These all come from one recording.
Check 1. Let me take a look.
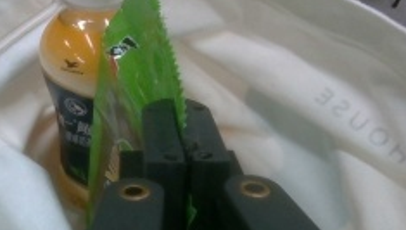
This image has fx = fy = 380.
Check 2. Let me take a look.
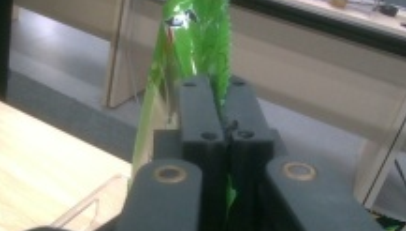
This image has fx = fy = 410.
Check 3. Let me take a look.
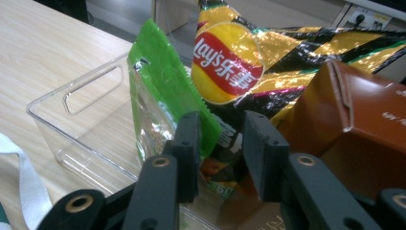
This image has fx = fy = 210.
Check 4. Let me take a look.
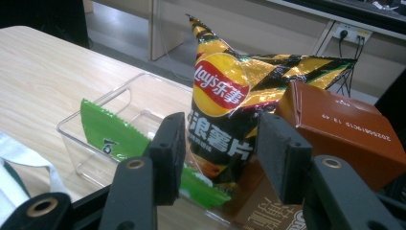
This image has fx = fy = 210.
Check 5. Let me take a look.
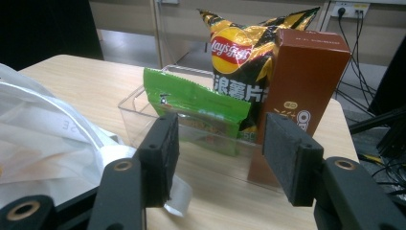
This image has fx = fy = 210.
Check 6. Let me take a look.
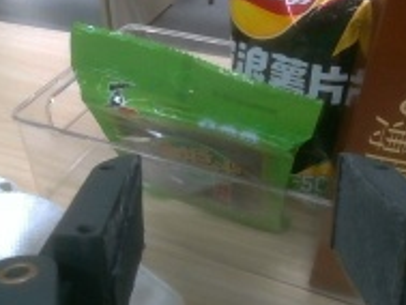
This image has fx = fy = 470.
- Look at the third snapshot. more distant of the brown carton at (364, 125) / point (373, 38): point (373, 38)
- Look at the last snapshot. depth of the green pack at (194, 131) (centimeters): 22
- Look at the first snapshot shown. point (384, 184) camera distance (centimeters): 21
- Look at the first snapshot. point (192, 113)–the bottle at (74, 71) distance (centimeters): 9
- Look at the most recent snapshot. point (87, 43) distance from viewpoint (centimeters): 21
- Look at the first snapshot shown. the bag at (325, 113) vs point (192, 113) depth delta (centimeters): 12
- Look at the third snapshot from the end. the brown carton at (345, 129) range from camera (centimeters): 10
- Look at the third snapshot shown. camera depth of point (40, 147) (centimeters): 24
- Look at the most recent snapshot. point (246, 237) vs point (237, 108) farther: point (246, 237)
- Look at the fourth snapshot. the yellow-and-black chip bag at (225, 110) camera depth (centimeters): 18
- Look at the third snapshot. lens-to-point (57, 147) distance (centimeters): 22
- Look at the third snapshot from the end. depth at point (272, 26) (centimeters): 128
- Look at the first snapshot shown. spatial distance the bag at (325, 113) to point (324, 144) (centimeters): 3
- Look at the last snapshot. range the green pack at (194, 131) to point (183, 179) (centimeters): 5
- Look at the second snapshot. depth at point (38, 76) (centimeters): 199
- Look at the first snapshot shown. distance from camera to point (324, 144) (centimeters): 24
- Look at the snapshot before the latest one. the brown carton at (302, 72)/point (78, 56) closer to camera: brown carton at (302, 72)
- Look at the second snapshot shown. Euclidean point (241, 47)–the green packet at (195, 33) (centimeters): 144
